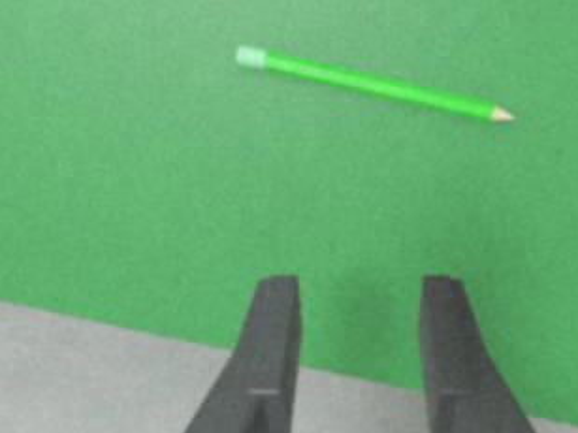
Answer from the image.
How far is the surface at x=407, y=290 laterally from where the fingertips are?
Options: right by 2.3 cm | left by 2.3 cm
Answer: right by 2.3 cm
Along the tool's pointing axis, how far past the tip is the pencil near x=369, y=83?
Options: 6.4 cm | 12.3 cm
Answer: 12.3 cm
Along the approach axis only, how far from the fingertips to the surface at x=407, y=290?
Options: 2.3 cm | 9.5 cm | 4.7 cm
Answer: 9.5 cm
